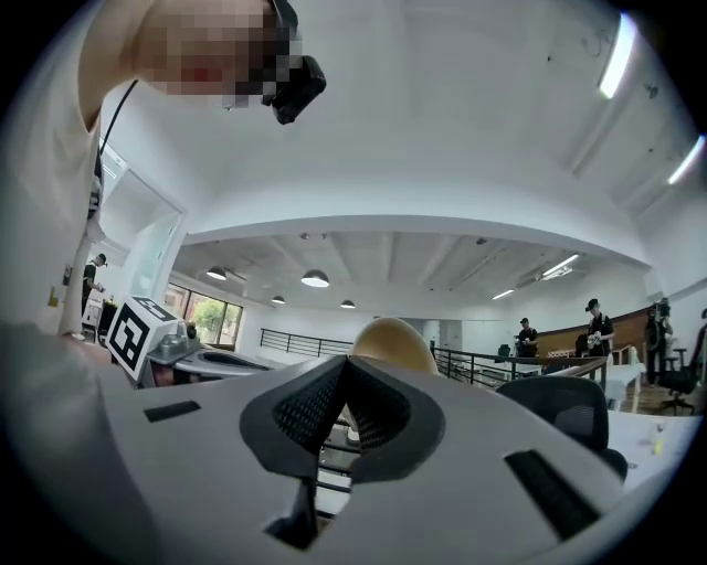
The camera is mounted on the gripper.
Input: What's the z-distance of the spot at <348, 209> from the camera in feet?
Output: 4.1
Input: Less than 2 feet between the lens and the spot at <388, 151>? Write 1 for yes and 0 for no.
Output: 0
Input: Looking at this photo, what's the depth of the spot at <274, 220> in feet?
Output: 4.5
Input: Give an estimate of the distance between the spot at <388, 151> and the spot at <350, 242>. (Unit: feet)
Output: 9.4
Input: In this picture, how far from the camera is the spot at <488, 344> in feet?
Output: 17.3
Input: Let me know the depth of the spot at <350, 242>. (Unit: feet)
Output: 14.0
